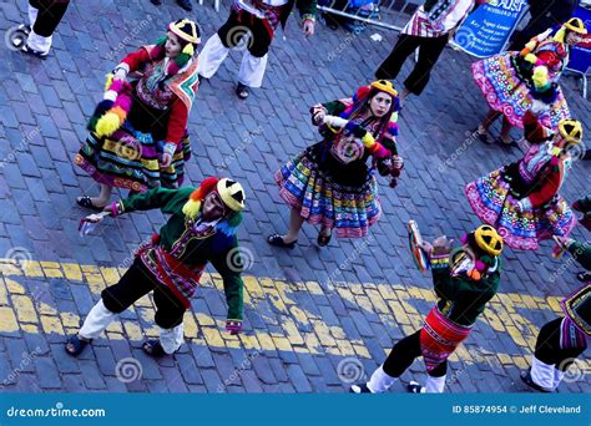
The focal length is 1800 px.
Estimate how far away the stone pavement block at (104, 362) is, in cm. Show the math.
Edges: (100, 346), (111, 376)
Actual size: about 23.7 cm
Size in the image = sqrt((111 - 100)^2 + (376 - 346)^2) = 32 px
Depth = focal length * actual size / size in the image = 1800 * 23.7 / 32 = 1333.1 cm
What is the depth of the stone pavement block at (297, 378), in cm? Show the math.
Edges: (292, 364), (305, 392)
Actual size: about 25.0 cm
Size in the image = sqrt((305 - 292)^2 + (392 - 364)^2) = 31 px
Depth = focal length * actual size / size in the image = 1800 * 25.0 / 31 = 1451.6 cm
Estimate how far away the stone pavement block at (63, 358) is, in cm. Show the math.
Edges: (56, 338), (74, 374)
Actual size: about 29.0 cm
Size in the image = sqrt((74 - 56)^2 + (374 - 338)^2) = 40 px
Depth = focal length * actual size / size in the image = 1800 * 29.0 / 40 = 1305.0 cm
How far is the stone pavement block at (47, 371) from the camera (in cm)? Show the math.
Edges: (43, 356), (51, 389)
Actual size: about 24.0 cm
Size in the image = sqrt((51 - 43)^2 + (389 - 356)^2) = 34 px
Depth = focal length * actual size / size in the image = 1800 * 24.0 / 34 = 1270.6 cm
